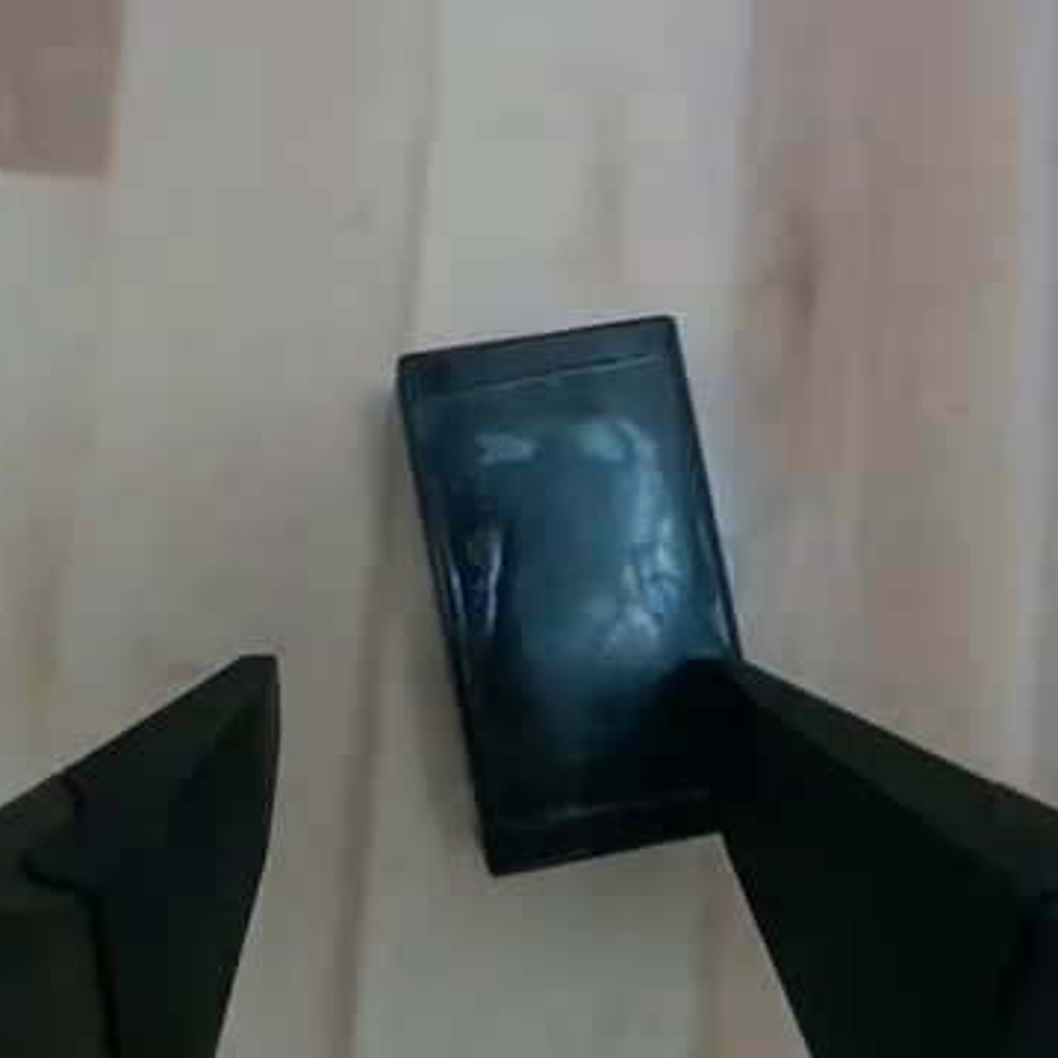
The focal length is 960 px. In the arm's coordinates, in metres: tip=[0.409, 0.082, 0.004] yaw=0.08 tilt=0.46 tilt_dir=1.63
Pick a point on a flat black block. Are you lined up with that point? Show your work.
Flat black block: pixel (579, 593)
Spot straight below the gripper: (497, 696)
Error right in the image: about 0.008 m
Error up in the image: about 0.011 m
Image right, in the arm's axes = (cos(yaw), sin(yaw)) = (cos(0.08), sin(0.08)) = (0.997, 0.080)
Image up, in the arm's axes = (-sin(yaw), cos(yaw)) = (-0.080, 0.997)
Move = error right * image right + error up * image up = 0.008 * (0.997, 0.080) + 0.011 * (-0.080, 0.997) = (0.007, 0.012) m
New position = tip + move = (0.409, 0.082) + (0.007, 0.012) = (0.416, 0.094) m
Distance to move = sqrt(0.007^2 + 0.012^2) = 0.014 m
Lined up (within 0.02 m)? 0.014 < 0.02, so yes
